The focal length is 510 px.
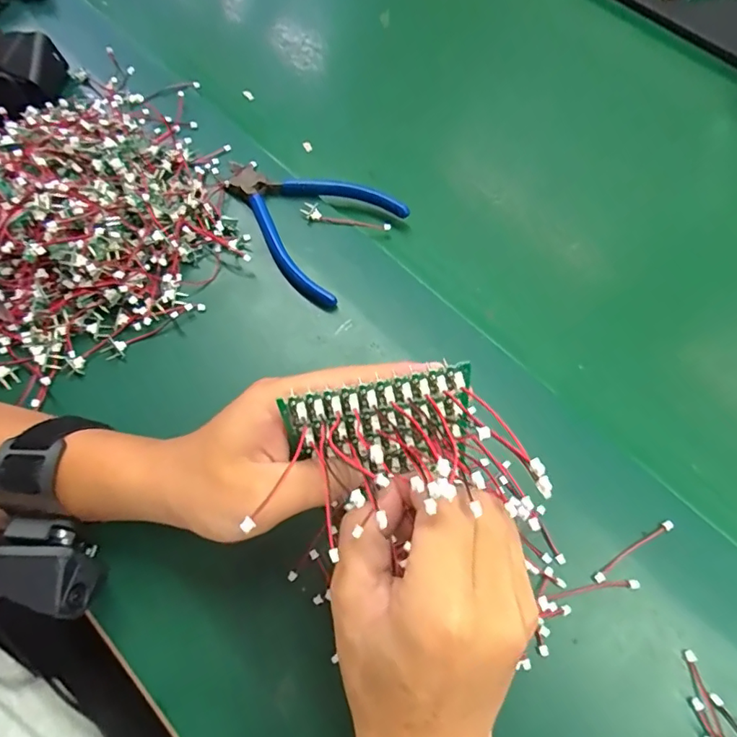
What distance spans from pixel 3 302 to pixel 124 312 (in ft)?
0.29

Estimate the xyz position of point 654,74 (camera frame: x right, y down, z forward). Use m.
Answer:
(0.291, -0.300, 0.548)

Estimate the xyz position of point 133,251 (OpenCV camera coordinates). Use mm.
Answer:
(-162, -80, 347)

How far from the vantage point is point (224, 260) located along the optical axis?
1.230 ft

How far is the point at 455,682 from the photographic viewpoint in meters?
0.18

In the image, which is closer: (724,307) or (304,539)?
(304,539)

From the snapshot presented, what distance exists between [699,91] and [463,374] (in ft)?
1.63

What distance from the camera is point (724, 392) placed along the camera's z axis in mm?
586

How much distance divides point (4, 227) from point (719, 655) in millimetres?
496

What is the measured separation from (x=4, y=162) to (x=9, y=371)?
0.14 metres

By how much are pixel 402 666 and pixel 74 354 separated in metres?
0.28

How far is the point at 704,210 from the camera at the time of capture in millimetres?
554

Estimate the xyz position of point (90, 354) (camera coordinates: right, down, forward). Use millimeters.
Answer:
(-188, -10, 337)

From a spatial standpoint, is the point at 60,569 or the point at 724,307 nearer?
the point at 60,569

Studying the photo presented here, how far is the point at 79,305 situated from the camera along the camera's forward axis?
0.34 meters

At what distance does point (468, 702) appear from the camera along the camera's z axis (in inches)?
7.15

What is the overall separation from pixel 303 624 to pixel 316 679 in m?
0.03

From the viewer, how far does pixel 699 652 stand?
286 millimetres

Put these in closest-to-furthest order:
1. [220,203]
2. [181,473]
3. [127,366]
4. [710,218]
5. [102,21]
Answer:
[181,473], [127,366], [220,203], [102,21], [710,218]

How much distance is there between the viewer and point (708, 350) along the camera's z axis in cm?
58.9

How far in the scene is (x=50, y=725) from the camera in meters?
0.37

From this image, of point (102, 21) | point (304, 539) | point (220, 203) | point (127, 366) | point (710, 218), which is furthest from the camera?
point (710, 218)
